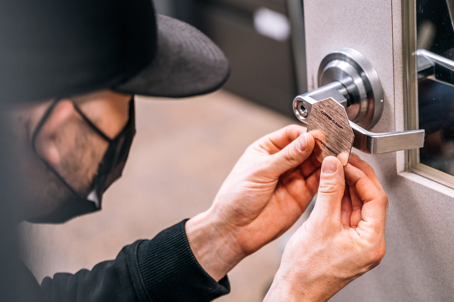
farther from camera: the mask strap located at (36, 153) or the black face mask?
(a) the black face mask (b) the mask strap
a
